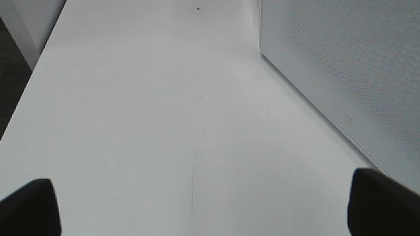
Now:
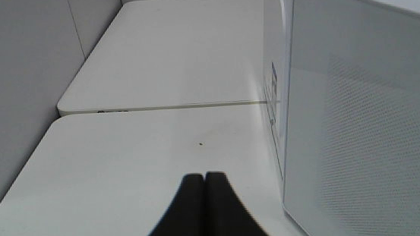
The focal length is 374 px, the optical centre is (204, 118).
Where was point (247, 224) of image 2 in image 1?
on the gripper
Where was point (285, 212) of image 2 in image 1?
[261, 53]
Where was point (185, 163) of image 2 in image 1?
[185, 25]
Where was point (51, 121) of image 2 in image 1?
out of view
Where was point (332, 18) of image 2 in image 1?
out of view
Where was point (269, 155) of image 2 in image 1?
[253, 17]
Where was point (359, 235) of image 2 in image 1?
[306, 57]
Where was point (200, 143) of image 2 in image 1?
[198, 8]
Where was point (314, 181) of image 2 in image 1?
[281, 24]
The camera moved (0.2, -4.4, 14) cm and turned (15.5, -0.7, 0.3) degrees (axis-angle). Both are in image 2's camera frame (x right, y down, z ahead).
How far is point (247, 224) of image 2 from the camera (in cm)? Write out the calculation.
Match in image 1: it moves with the camera, so can't triangulate
Depth ≈ 8.7 cm
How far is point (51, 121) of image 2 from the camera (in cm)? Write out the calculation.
Match in image 1: out of view, so can't triangulate
Depth ≈ 61.3 cm
